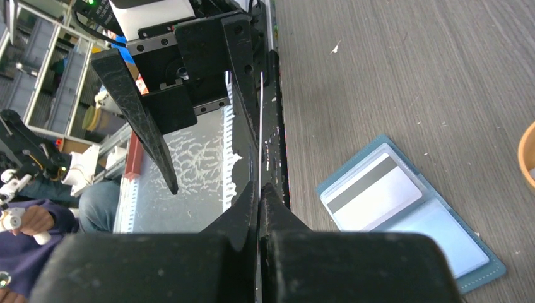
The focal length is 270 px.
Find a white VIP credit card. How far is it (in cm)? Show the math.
Pixel: (380, 190)
Edges: (335, 222), (405, 173)
Apparent size = √((405 - 335)² + (222 - 173)²) = 85 px
True size ≈ 8.7 cm
Distance from the camera = focal length · true size / apparent size = 270 · 8.7 / 85 = 27.6 cm
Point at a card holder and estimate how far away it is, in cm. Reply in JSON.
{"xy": [426, 217], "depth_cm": 24.7}
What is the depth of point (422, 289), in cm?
3.0
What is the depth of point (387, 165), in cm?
27.2
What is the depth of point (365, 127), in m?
0.323
